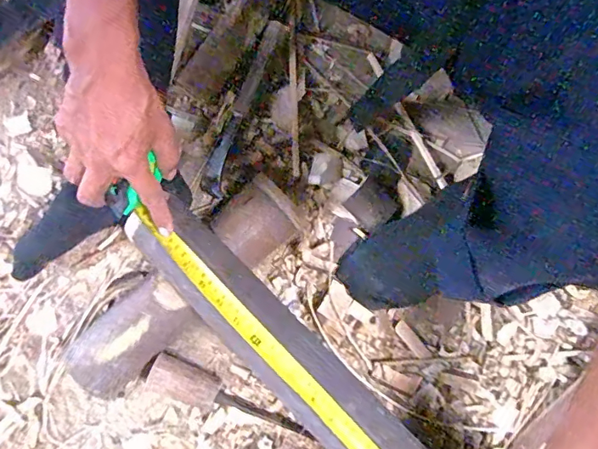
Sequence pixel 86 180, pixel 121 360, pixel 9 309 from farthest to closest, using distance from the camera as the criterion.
pixel 9 309
pixel 121 360
pixel 86 180

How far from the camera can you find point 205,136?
0.62 metres

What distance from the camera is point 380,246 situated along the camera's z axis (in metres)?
0.57

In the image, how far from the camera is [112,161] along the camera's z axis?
16.04 inches

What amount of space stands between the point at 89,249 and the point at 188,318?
6.54 inches

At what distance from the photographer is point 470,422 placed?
0.52 metres

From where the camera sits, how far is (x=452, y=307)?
0.57 meters

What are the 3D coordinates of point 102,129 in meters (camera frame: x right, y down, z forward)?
(-0.166, -0.080, 0.401)

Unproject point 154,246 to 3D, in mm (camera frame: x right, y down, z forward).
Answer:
(-154, 23, 503)

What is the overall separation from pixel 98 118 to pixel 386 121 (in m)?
0.36

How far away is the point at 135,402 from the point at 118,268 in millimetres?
160

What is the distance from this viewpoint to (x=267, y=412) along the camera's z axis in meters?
0.54

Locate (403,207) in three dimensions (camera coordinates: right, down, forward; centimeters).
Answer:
(12.8, -2.1, 58.3)

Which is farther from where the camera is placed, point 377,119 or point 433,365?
point 377,119

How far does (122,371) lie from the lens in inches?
20.54

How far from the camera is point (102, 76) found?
38.6 centimetres

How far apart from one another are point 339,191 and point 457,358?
0.24m

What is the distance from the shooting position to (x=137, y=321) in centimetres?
51.6

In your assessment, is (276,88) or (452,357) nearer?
(452,357)

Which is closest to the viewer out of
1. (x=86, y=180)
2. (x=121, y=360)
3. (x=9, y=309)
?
(x=86, y=180)

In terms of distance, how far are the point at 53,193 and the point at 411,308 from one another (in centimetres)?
48.4

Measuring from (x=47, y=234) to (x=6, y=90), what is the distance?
0.806ft

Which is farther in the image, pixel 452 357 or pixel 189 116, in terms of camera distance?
pixel 189 116
